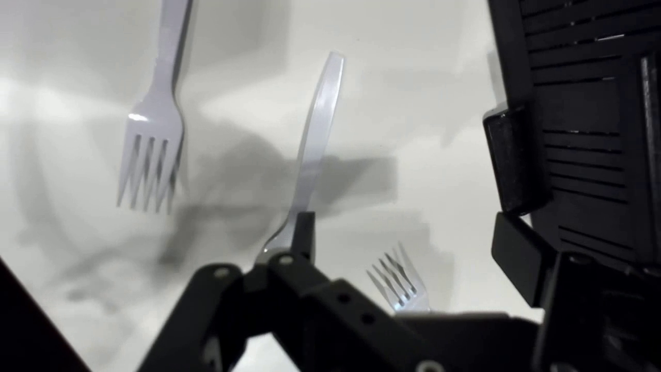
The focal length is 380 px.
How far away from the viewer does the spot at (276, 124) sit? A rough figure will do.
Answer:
About 0.21 metres
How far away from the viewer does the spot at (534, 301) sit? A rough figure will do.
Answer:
About 0.13 metres
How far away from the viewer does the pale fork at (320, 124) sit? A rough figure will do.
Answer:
About 0.22 metres
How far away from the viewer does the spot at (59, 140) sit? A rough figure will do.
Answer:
About 0.18 metres
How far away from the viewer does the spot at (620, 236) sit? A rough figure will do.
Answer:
About 0.22 metres
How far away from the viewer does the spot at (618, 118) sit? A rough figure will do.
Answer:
About 0.19 metres
